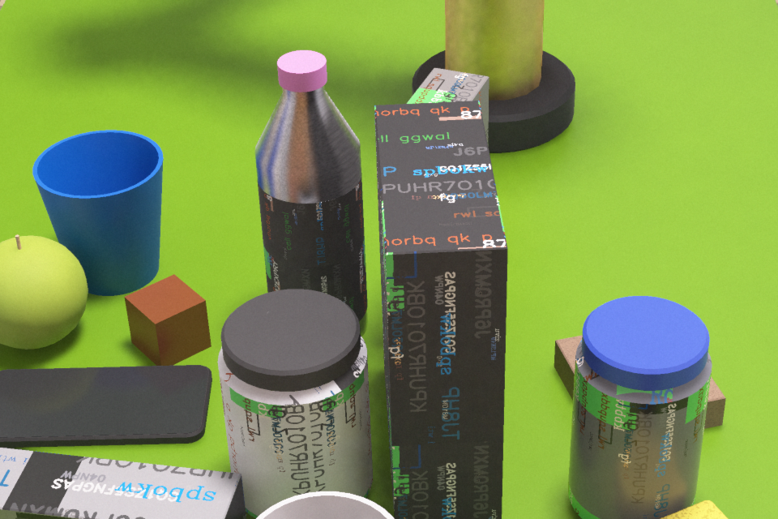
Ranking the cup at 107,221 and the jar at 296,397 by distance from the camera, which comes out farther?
cup
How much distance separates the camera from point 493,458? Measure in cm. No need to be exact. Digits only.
83
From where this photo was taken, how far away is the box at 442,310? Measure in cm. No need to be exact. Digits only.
77
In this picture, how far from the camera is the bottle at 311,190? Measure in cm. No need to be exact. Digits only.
93
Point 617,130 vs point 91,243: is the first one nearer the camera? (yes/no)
No
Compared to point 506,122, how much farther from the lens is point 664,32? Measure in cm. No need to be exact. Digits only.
19
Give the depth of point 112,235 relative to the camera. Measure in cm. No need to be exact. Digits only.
102
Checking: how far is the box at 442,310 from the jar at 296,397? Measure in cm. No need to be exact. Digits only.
10
